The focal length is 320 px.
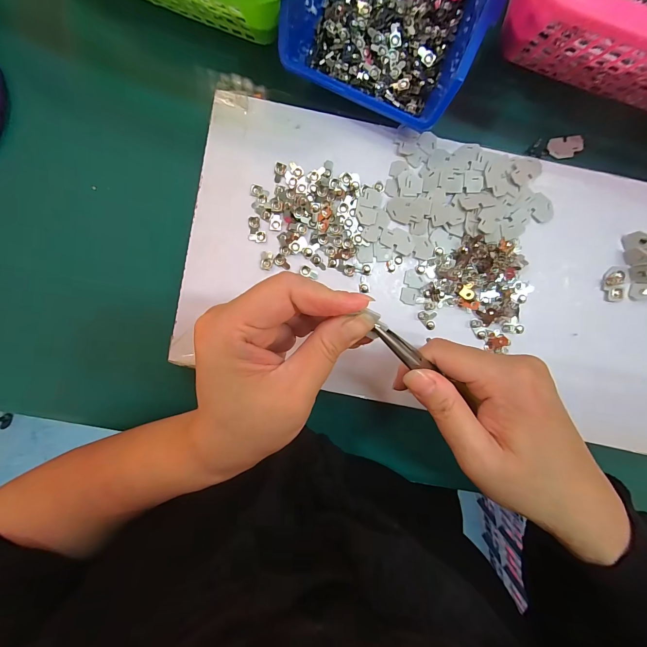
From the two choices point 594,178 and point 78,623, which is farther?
point 594,178

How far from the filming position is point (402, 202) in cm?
23.7

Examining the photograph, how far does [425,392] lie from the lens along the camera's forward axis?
0.564 feet

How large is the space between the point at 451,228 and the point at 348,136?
4.06 inches

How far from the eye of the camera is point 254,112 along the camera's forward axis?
23.5cm

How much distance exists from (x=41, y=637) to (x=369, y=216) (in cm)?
29.6

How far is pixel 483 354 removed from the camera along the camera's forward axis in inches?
6.86

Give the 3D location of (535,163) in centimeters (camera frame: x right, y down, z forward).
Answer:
(16.0, -12.0, 23.9)

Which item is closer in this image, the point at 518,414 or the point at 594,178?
the point at 518,414

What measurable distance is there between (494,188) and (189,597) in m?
0.321

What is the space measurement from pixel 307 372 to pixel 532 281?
201 millimetres

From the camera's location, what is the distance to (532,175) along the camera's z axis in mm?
238

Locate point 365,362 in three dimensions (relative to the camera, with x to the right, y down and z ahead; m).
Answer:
(0.033, 0.030, 0.250)

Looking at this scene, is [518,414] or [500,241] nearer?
[518,414]

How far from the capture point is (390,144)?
0.778 feet

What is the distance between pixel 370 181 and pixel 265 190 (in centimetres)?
8.0

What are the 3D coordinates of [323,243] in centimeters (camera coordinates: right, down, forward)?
(0.0, -6.1, 24.1)

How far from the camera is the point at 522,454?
0.512 feet

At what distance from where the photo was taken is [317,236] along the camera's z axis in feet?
0.789

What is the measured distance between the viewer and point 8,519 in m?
0.204

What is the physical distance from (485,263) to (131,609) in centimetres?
30.2
